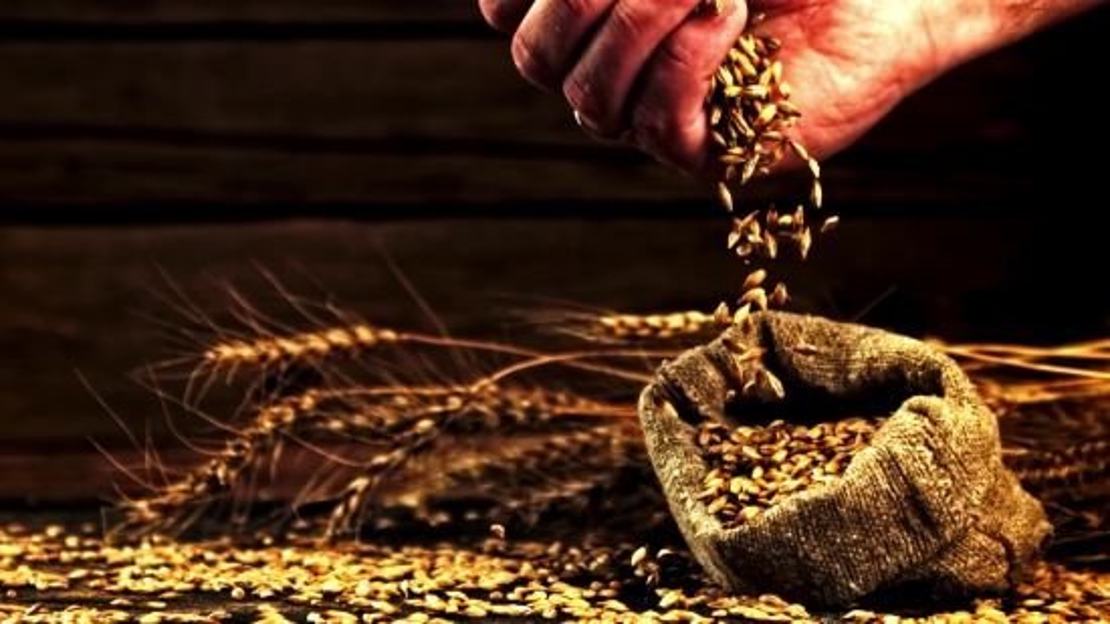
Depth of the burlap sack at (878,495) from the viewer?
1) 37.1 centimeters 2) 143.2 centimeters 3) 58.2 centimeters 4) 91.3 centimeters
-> 3
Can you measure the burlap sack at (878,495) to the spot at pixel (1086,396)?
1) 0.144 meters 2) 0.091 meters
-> 1
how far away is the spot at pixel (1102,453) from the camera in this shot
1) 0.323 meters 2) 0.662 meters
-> 2
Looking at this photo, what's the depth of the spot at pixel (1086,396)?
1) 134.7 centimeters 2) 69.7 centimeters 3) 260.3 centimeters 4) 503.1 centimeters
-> 2
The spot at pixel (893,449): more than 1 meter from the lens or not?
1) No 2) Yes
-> 1
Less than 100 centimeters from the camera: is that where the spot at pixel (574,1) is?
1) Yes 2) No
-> 1
